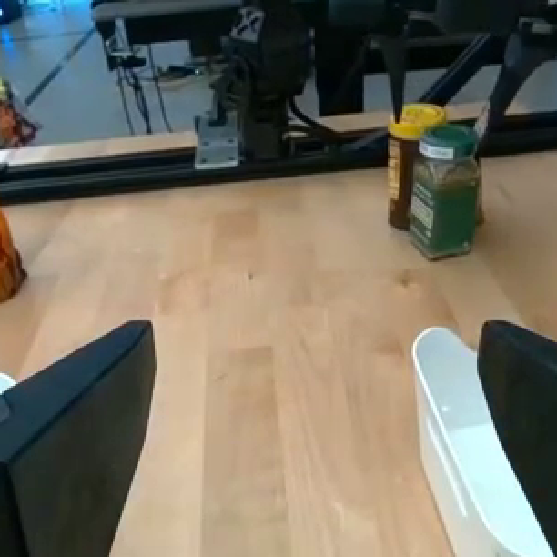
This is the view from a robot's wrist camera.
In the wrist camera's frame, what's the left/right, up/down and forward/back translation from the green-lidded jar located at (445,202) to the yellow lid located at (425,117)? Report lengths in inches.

Left: 0.4 inches, then up: 2.9 inches, then forward: 1.0 inches

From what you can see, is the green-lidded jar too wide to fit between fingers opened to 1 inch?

Yes

